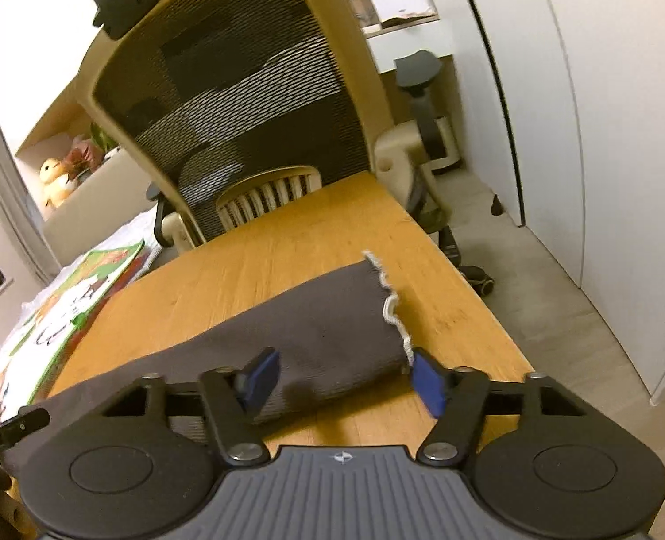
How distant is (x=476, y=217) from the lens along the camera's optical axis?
119.2 centimetres

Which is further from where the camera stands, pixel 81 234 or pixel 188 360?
pixel 81 234

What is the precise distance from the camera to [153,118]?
0.44 m

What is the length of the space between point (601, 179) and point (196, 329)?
72.6cm

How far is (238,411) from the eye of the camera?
72mm

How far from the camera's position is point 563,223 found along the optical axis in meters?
0.71

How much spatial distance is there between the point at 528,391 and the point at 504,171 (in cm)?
115.5

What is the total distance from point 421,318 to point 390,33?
127.5 cm

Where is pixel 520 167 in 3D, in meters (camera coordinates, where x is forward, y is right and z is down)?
(0.881, 0.587, -0.327)

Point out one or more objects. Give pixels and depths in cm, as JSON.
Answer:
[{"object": "garment", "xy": [304, 326], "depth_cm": 18.6}]

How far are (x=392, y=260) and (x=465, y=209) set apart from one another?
3.798ft

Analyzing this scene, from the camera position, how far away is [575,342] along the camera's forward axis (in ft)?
2.02

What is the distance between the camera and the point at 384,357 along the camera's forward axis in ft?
0.51

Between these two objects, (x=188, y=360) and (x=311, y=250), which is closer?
(x=188, y=360)

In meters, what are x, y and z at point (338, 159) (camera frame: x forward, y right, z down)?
(0.461, 0.008, -0.161)

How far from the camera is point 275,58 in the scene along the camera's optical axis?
0.37 m

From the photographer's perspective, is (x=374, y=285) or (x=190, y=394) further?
(x=374, y=285)

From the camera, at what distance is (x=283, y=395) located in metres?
0.16
